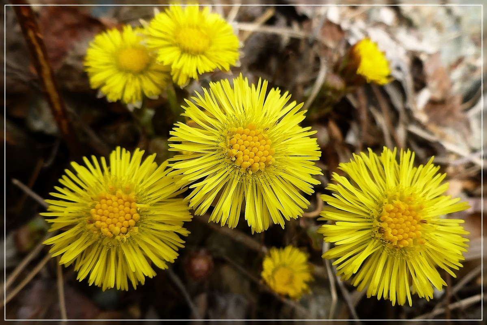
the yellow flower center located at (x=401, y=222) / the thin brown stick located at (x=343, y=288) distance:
0.028m.
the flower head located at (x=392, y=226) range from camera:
0.061m.
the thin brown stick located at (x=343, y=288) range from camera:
0.081m.
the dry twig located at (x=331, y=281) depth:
0.079m.
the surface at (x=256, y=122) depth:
0.061m.
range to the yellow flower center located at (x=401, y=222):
0.061m.
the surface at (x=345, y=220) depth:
0.060m.
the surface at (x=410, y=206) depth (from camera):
0.062m.
